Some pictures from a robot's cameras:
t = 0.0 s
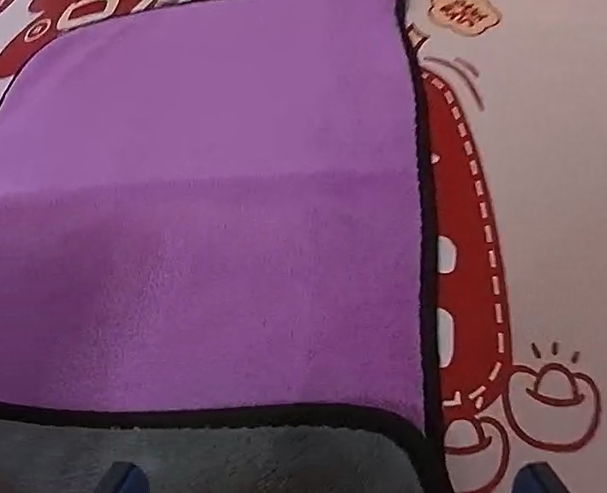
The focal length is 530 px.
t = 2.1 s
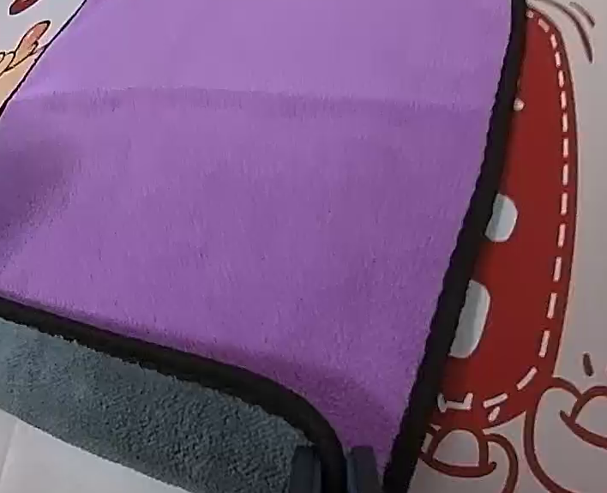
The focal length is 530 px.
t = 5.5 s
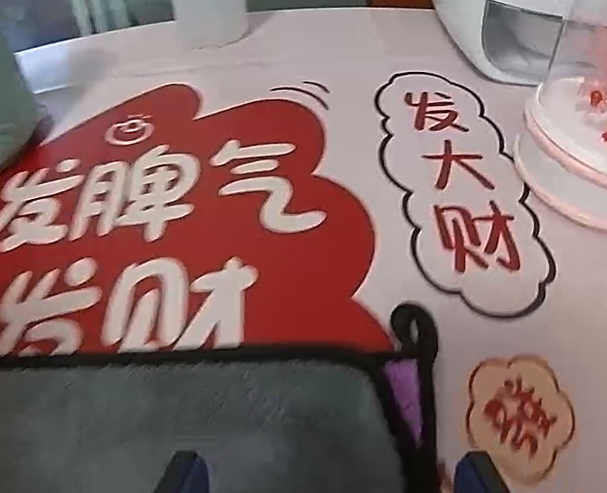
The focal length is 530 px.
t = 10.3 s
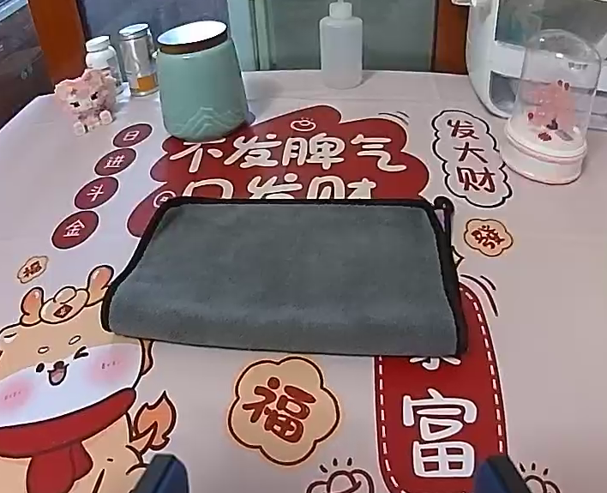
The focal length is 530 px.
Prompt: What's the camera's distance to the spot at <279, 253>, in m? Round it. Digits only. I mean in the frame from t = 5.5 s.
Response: 0.26

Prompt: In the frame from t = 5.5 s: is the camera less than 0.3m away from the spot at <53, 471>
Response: Yes

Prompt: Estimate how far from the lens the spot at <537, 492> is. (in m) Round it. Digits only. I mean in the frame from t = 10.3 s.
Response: 0.30

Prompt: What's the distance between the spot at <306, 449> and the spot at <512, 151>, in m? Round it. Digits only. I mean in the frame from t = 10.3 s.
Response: 0.42

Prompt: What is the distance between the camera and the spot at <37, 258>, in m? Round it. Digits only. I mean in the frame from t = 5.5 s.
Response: 0.27

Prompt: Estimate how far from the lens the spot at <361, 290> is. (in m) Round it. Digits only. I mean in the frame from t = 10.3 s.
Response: 0.43

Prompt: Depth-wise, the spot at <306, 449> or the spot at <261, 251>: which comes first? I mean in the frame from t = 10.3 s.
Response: spot at <306, 449>

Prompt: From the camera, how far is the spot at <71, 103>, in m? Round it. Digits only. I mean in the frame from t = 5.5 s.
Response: 0.38

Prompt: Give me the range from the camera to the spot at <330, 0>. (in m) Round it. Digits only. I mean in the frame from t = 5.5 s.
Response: 0.52

